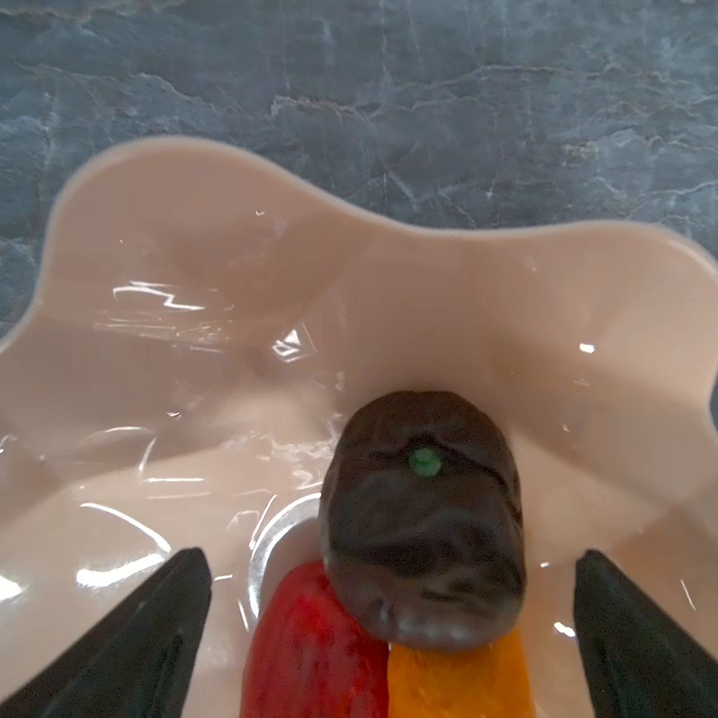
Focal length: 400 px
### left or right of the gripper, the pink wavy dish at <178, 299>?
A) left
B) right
A) left

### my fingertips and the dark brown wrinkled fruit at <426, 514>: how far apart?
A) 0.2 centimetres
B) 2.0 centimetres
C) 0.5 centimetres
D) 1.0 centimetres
B) 2.0 centimetres

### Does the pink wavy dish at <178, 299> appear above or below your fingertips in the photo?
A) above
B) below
A) above

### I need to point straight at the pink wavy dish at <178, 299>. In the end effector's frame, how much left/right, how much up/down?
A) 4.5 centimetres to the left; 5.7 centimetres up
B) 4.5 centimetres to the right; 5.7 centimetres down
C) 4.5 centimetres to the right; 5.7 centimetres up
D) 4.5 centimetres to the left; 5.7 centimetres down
A) 4.5 centimetres to the left; 5.7 centimetres up

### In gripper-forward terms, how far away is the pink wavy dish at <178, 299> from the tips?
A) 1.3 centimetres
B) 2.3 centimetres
B) 2.3 centimetres

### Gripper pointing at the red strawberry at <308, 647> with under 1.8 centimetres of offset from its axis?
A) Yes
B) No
B) No

